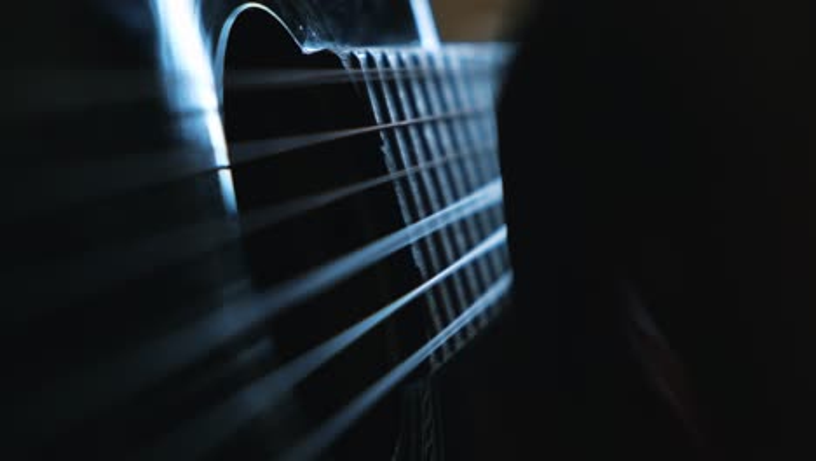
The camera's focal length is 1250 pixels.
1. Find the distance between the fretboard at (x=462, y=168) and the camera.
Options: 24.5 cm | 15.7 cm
24.5 cm
